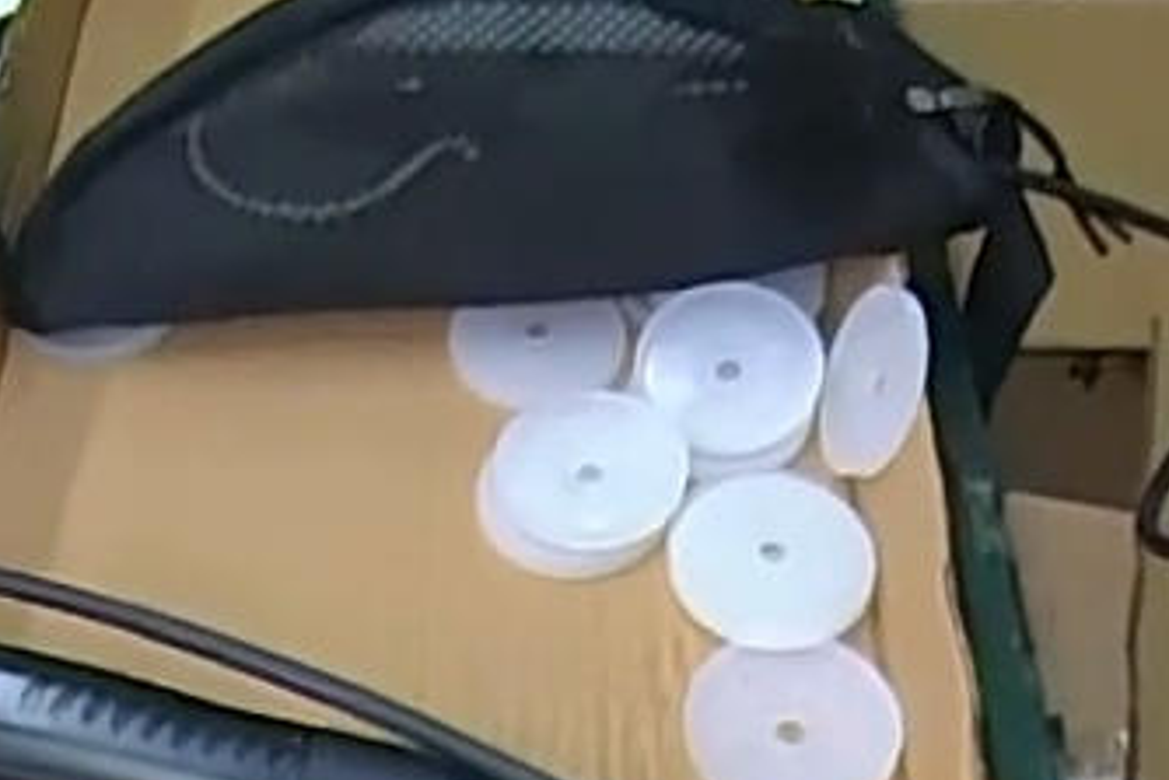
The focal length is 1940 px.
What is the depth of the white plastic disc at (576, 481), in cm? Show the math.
Opposite edges: (486, 466), (689, 466)
Physical span ~ 5.5 cm
Span in the image = 689 - 486 = 203 px
Distance = focal length * physical span / span in the image = 1940 * 5.5 / 203 = 52.6 cm
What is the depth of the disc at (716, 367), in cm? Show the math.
Opposite edges: (722, 282), (722, 475)
Physical span ~ 5.4 cm
Span in the image = 475 - 282 = 193 px
Distance = focal length * physical span / span in the image = 1940 * 5.4 / 193 = 54.3 cm
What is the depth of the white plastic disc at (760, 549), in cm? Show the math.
Opposite edges: (667, 560), (875, 560)
Physical span ~ 5.4 cm
Span in the image = 875 - 667 = 208 px
Distance = focal length * physical span / span in the image = 1940 * 5.4 / 208 = 50.4 cm
